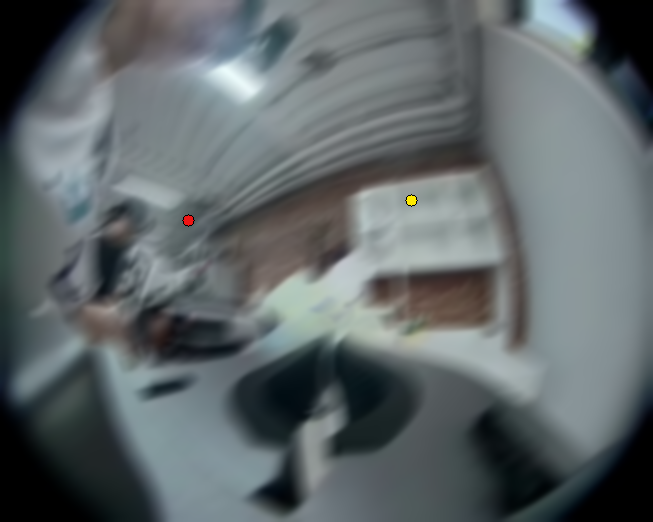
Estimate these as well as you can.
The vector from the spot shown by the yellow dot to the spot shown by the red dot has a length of 4.99m.
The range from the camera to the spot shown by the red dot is 3.26m.
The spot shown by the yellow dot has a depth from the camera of 1.21m.
